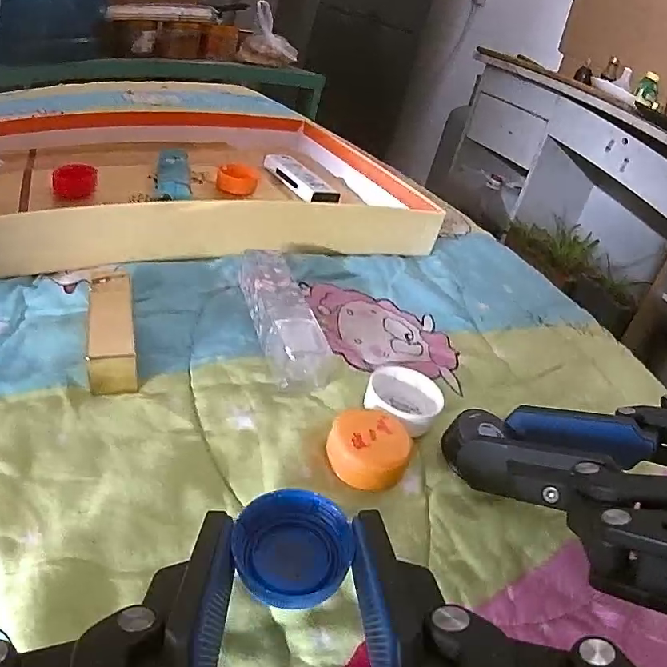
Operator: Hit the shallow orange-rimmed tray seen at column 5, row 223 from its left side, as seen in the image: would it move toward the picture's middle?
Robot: Yes.
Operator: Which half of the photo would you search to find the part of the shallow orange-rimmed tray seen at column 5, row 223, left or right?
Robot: Left.
